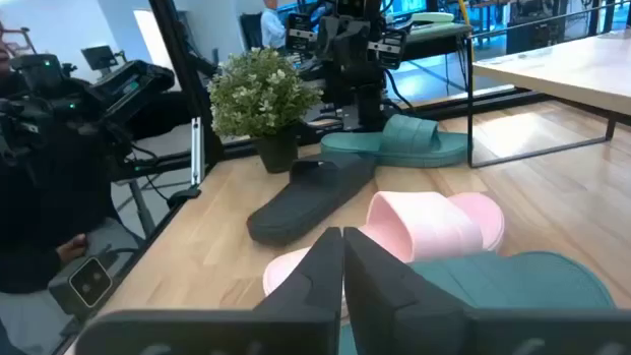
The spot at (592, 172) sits 40.4 centimetres from the camera.
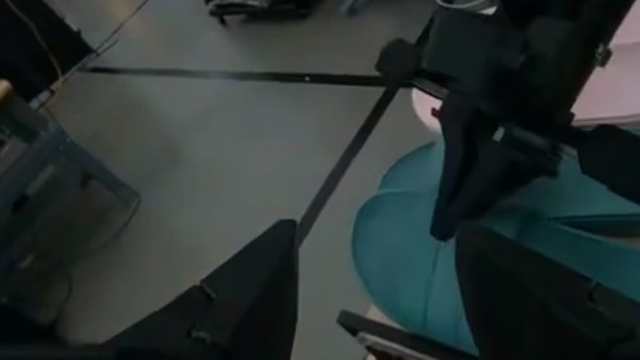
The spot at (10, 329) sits 202.6 centimetres from the camera.
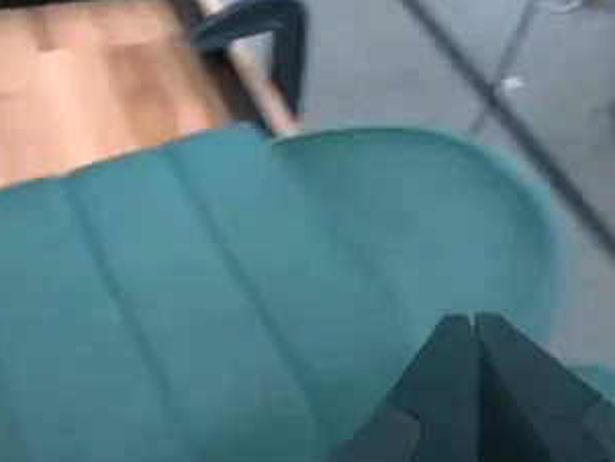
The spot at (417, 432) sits 6.6 centimetres from the camera.
